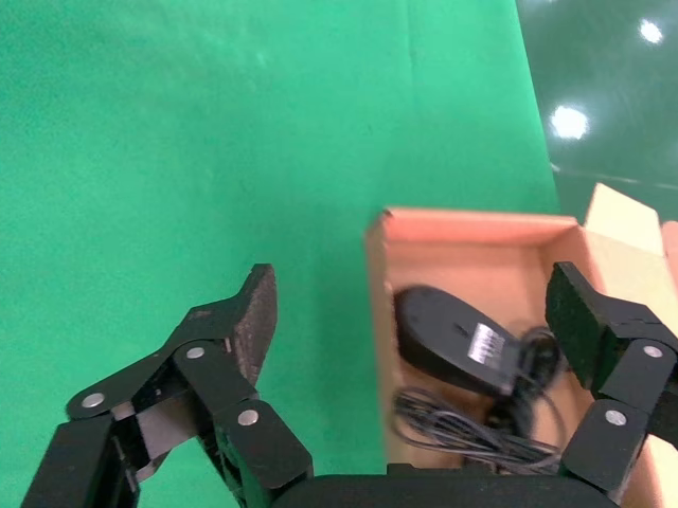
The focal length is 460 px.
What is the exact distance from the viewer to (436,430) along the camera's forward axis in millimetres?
299

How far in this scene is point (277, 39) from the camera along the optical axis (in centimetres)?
41.8

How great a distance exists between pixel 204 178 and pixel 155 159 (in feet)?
0.118

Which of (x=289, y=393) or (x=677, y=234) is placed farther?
(x=677, y=234)

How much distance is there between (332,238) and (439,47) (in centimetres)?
25.7

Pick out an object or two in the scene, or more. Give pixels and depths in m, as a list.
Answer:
- black oval mouse [448,336]: 0.316 m
- open brown cardboard box [384,318]: 0.321 m

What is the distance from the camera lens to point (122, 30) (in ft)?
1.240

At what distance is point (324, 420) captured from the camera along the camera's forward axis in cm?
30.8

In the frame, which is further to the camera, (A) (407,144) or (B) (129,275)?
(A) (407,144)

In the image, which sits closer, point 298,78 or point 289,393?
point 289,393

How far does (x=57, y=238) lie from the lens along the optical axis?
309mm

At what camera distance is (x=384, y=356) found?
319 mm

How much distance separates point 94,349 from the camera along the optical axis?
11.44 inches

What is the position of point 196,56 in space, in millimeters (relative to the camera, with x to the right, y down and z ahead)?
(-114, -160, 388)

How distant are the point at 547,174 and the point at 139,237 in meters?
0.371

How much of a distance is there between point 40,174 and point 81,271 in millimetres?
73

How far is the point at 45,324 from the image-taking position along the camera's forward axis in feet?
0.949

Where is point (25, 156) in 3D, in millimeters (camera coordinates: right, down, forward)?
(-204, -64, 323)
